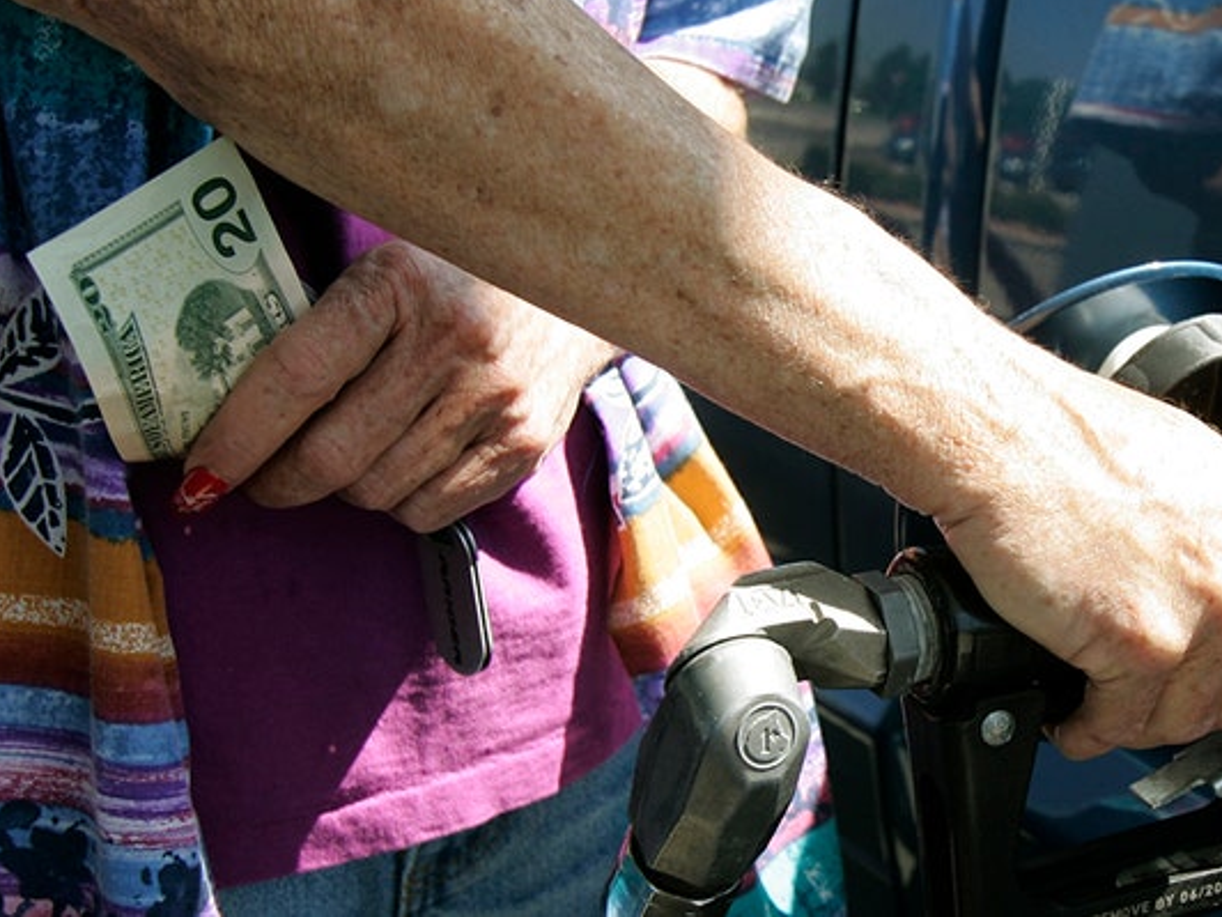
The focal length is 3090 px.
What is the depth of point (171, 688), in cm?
79.6
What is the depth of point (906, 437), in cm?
72.4
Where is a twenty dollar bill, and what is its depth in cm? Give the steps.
Position in the image: (171, 297)
Edges: (118, 449), (228, 141)
Span in the image = √((228 - 118)² + (449 - 141)²) = 327 px
Physical span ≈ 8.2 cm
Depth = focal length × physical span / span in the image = 3090 × 8.2 / 327 = 77.5 cm
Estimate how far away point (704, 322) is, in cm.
70.6
